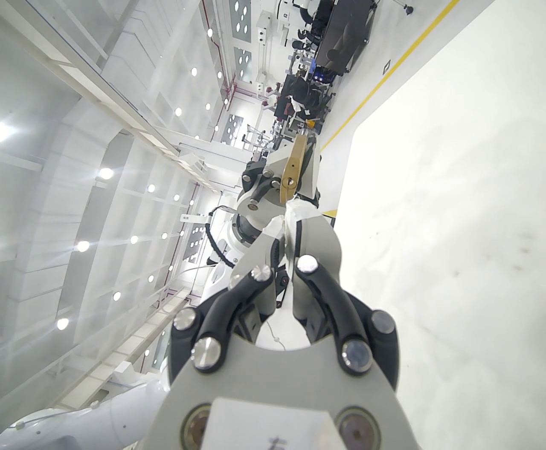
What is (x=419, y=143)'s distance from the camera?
0.361 metres

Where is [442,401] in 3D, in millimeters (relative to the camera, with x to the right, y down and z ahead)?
(190, 215, 203)

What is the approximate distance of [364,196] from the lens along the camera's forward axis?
0.505 m

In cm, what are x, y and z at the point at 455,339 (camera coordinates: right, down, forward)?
(20.5, 14.5, 21.4)

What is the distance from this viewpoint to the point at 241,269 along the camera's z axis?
0.311 feet

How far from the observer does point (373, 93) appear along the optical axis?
8.005ft

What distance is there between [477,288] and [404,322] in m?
0.118

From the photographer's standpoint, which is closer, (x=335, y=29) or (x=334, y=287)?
(x=334, y=287)

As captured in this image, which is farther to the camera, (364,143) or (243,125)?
(243,125)

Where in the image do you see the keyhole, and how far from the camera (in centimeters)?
(288, 183), 16.2 centimeters

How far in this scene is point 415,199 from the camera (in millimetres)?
337

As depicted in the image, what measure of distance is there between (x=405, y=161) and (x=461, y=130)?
0.111 m

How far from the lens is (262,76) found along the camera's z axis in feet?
18.879

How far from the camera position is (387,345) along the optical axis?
0.206 ft

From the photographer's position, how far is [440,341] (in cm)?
23.1

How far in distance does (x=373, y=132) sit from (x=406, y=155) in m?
0.183

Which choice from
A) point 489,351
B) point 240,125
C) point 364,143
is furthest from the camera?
point 240,125

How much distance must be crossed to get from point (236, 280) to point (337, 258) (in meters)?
0.048
